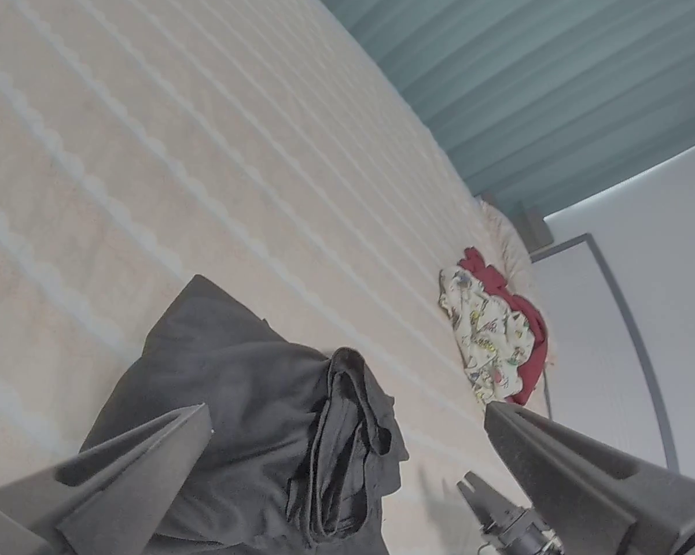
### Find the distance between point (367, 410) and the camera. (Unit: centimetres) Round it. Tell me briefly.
The camera is separated from point (367, 410) by 26 cm.

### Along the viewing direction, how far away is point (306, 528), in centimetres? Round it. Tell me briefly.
Point (306, 528) appears at a camera distance of 19 cm.

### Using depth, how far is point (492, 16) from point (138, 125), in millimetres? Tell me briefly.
The real-world distance between point (492, 16) and point (138, 125) is approximately 1537 mm.

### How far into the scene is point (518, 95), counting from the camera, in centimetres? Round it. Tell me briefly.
Looking through the camera, point (518, 95) is about 123 cm away.

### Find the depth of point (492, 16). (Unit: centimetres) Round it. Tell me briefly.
Point (492, 16) is at a depth of 99 cm.

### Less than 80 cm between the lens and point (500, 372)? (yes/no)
Yes

